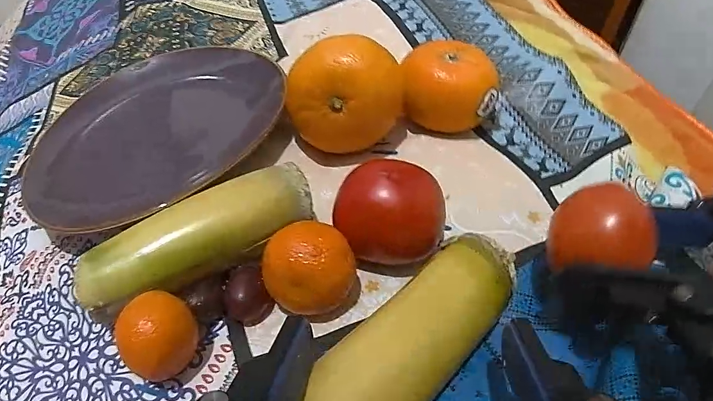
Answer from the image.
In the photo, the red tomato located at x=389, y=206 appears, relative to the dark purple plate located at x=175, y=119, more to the right.
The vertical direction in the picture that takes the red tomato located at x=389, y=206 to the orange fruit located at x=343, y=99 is up.
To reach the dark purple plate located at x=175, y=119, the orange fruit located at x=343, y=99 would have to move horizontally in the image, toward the left.
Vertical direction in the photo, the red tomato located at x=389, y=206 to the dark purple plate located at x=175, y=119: up.
